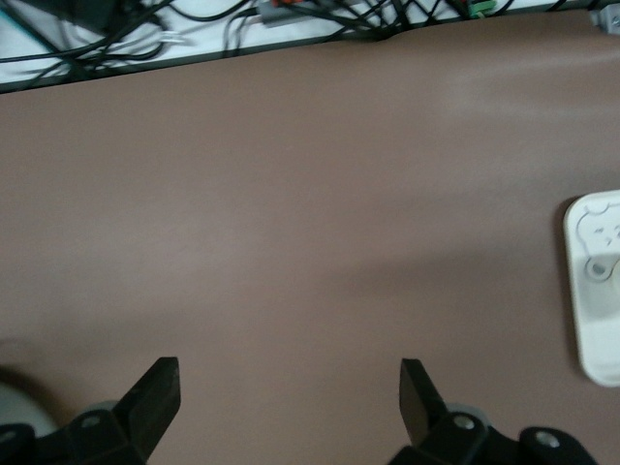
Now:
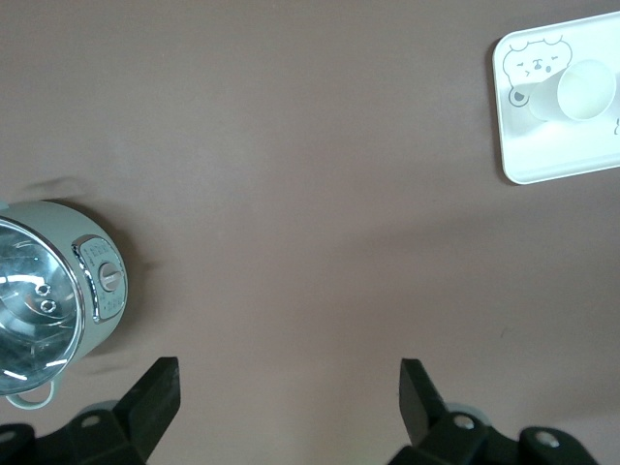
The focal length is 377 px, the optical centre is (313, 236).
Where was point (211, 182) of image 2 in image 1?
[194, 355]
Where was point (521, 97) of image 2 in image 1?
[601, 270]
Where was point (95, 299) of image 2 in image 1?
out of view
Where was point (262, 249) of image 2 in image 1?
[253, 445]
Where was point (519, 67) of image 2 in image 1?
[598, 233]
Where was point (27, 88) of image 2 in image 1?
out of view
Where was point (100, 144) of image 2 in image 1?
[58, 298]
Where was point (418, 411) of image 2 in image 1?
on the gripper
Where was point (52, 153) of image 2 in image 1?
out of view
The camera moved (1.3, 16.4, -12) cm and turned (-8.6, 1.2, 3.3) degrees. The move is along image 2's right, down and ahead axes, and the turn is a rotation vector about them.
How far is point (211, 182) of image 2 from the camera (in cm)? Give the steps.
In image 1: (194, 355)
Lens distortion: small
Corrected for the turn = (194, 355) rotated by (8.6, -1.2, -3.3) degrees = (195, 302)
Disparity in y = 302 − 182 = 120 px
Pixels from centre = 302 − 236 = 66 px
Depth = (focal length × move down − pixels from centre × move ahead) ÷ disparity = (377 × 16.4 − 66 × (-12)) ÷ 120 = (6182.8 − (-792)) ÷ 120 = 6974.8 ÷ 120 = 58.1 cm
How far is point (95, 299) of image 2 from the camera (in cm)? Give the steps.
In image 1: out of view, so can't triangulate
Depth ≈ 49.5 cm
